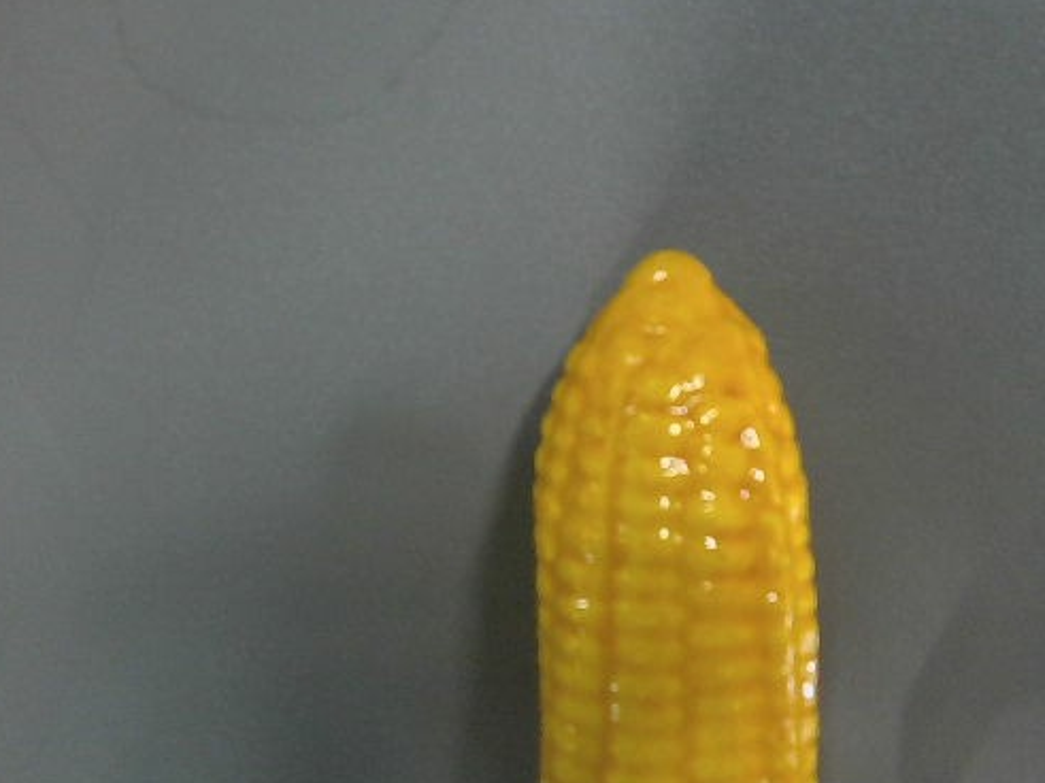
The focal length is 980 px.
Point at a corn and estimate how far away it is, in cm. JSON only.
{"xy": [677, 601], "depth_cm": 12.1}
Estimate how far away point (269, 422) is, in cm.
15.8
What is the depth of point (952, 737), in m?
0.164
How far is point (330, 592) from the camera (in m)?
0.163
